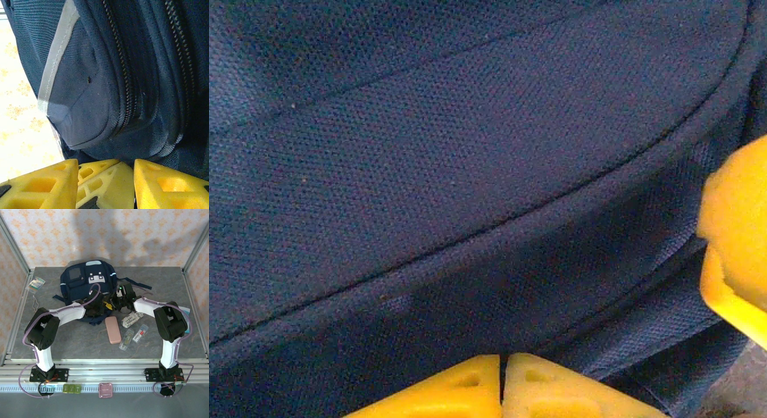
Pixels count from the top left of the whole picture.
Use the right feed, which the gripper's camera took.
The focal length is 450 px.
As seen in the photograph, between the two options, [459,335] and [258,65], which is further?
[459,335]

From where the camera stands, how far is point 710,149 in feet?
0.328

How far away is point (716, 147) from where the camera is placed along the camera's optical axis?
10.1cm

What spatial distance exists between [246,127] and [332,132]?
1.4cm

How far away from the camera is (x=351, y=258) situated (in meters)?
0.079

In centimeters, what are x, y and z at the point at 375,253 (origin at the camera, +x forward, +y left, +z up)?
(8.0, 2.0, -0.8)

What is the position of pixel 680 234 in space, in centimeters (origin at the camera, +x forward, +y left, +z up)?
(10.3, -4.5, -0.6)

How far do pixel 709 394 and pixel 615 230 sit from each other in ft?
0.305

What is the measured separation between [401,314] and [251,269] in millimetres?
29

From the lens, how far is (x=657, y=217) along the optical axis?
0.100 metres

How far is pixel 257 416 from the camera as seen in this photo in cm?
8.8

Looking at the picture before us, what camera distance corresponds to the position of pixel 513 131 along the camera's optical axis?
0.276 feet

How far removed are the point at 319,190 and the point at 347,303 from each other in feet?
0.067

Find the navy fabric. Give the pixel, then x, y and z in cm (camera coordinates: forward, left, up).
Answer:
(432, 142), at (8.1, 1.0, 1.2)

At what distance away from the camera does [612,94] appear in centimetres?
8.7

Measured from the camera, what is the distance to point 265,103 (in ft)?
0.251
